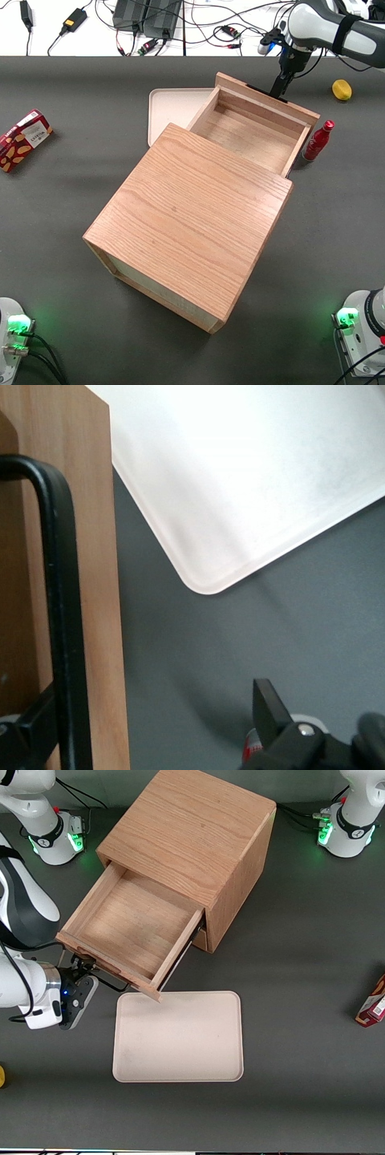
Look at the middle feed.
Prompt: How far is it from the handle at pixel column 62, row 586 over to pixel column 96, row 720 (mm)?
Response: 112 mm

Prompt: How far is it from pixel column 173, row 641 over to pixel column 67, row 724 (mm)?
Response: 269 mm

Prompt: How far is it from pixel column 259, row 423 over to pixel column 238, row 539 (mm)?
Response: 122 mm

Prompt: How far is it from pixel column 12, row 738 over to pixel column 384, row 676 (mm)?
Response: 344 mm

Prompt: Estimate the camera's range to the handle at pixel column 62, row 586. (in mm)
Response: 110 mm

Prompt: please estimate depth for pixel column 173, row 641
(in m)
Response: 0.381 m

